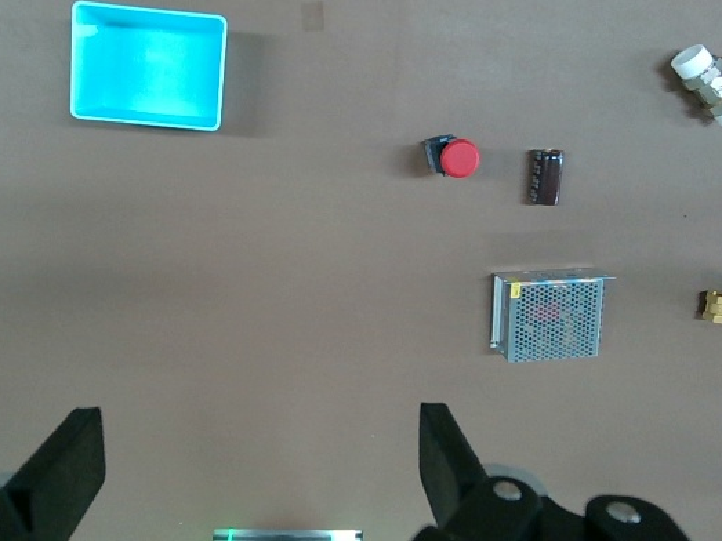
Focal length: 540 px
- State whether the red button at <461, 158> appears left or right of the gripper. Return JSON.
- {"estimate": "right"}
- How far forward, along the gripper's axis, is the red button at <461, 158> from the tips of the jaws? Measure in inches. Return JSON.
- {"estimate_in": 14.7}
